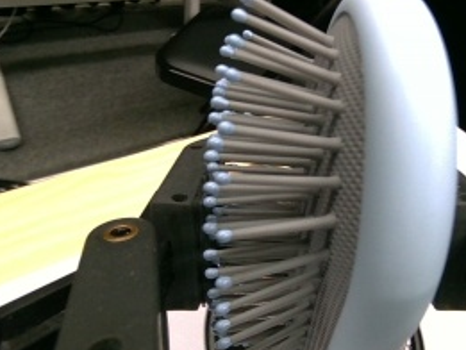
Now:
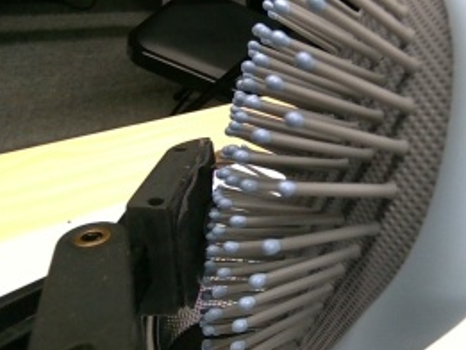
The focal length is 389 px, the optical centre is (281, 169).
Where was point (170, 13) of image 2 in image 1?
[193, 30]
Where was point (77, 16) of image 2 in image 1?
[105, 38]
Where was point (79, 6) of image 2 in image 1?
[106, 28]
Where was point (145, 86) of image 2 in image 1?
[172, 101]
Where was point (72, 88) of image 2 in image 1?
[103, 107]
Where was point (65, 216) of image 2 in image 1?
hidden
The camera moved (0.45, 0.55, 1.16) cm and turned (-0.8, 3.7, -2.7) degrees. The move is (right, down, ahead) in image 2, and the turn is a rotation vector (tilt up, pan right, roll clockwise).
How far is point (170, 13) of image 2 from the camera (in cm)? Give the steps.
In image 1: (193, 30)
Lens distortion: small
Corrected for the turn = (193, 30) rotated by (0.8, -3.7, 2.7) degrees = (173, 17)
Parallax in y = 17 - 13 = 4 px, too small to triangulate
Depth by eye: about 95.4 cm
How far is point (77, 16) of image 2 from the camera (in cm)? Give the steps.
In image 1: (105, 38)
Lens distortion: small
Corrected for the turn = (105, 38) rotated by (0.8, -3.7, 2.7) degrees = (80, 19)
Parallax in x = 80 - 77 = 3 px, too small to triangulate
Depth by eye: about 162.1 cm
